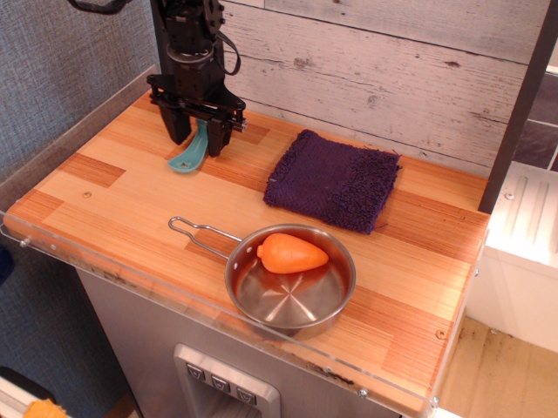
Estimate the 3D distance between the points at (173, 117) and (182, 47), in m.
0.085
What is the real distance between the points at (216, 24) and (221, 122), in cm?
8.7
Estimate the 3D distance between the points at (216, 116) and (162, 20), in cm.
9.7
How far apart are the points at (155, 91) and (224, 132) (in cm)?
8.1
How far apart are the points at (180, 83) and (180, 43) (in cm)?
4.2
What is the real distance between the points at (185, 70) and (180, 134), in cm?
9.0
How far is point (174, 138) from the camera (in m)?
0.539
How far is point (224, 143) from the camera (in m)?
0.540
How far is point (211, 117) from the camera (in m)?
0.501
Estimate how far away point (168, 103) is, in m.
0.511
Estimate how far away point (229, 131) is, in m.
0.532
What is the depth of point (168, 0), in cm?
44.8
